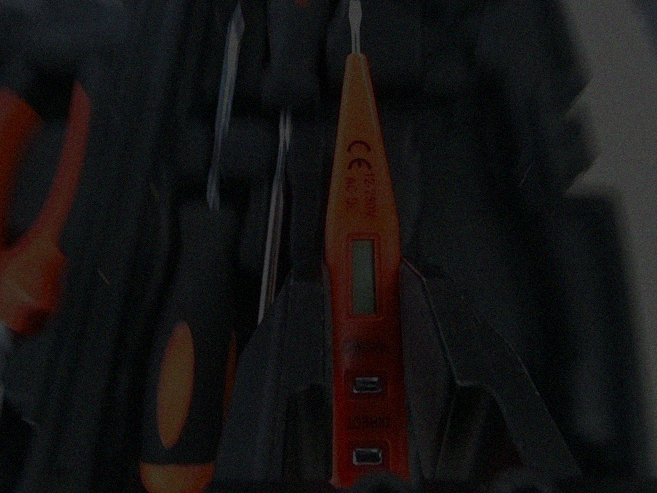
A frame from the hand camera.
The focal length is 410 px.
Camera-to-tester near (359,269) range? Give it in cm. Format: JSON {"estimate_cm": 9.2}
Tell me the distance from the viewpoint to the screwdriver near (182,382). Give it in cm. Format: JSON {"estimate_cm": 11.1}
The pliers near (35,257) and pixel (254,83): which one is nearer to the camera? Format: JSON {"estimate": "pliers near (35,257)"}
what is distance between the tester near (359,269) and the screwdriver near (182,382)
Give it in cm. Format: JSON {"estimate_cm": 6.0}
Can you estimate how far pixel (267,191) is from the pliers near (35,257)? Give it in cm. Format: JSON {"estimate_cm": 7.5}
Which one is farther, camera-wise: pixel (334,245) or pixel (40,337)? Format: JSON {"estimate": "pixel (40,337)"}
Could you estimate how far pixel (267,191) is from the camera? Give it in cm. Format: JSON {"estimate_cm": 13.6}
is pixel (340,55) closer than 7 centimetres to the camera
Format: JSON {"estimate": false}
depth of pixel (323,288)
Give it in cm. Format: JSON {"estimate_cm": 7.8}
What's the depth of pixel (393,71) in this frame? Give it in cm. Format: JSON {"estimate_cm": 14.9}
